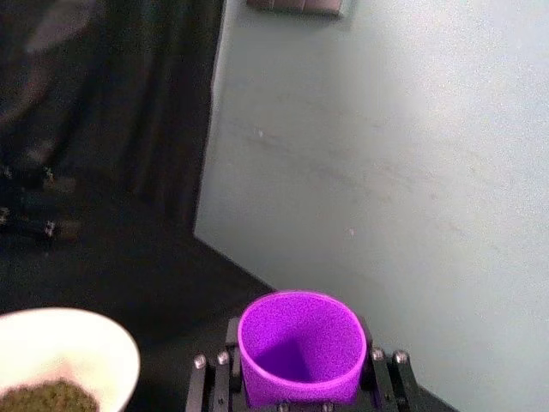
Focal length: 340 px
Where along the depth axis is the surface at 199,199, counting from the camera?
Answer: It's roughly 40.3 inches from the lens.
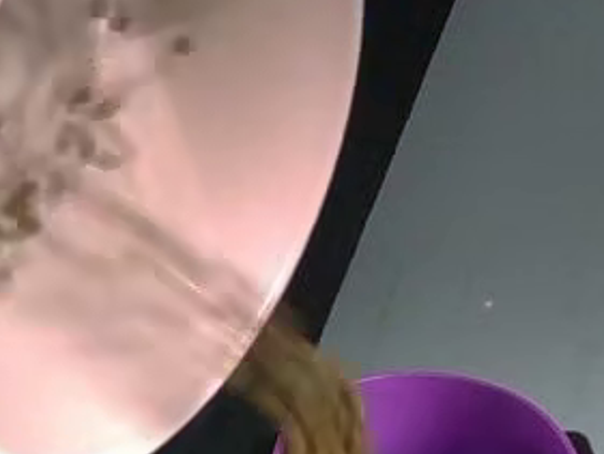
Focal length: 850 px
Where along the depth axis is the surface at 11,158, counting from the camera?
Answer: It's roughly 8.2 inches from the lens.
